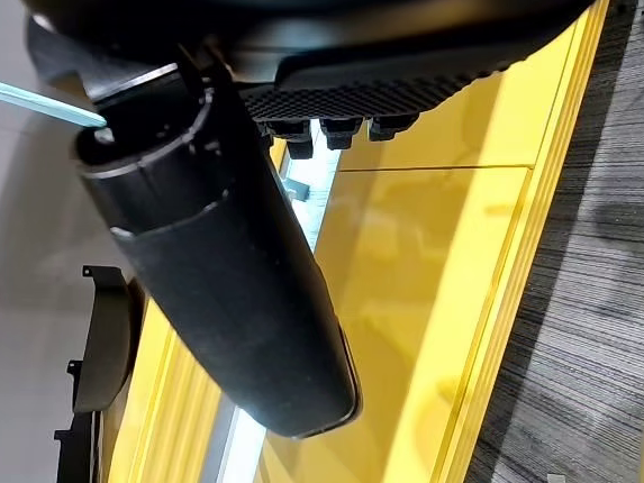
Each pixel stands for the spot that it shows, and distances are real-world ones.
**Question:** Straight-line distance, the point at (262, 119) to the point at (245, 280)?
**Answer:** 3.9 centimetres

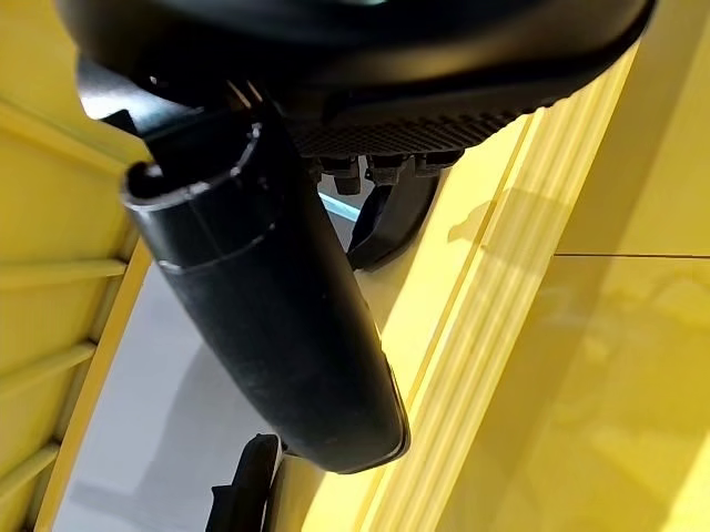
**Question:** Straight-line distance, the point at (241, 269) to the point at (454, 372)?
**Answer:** 20.0 centimetres

